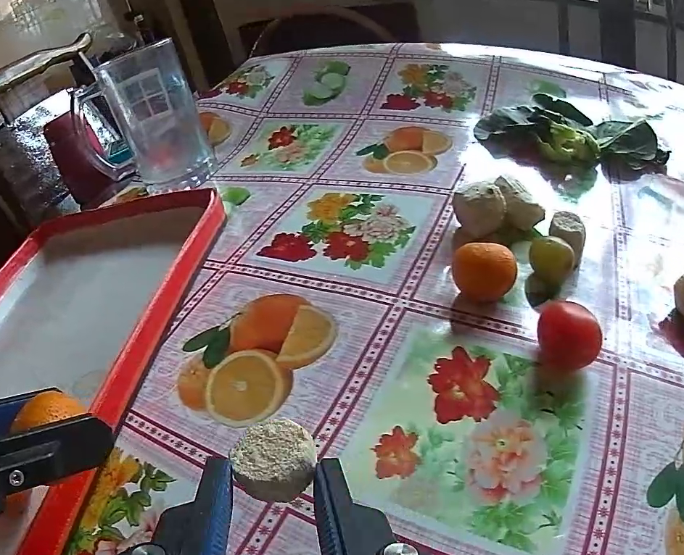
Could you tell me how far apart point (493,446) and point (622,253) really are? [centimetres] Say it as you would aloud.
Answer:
seventeen centimetres
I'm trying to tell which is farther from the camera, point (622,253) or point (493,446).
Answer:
point (622,253)
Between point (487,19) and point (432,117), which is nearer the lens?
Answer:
point (432,117)
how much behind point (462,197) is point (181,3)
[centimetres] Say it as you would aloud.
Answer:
one hundred twenty-eight centimetres
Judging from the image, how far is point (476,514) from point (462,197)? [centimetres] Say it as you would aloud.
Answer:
eighteen centimetres
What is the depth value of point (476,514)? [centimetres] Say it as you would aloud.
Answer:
fifteen centimetres
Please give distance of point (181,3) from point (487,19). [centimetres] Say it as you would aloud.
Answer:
one hundred nineteen centimetres
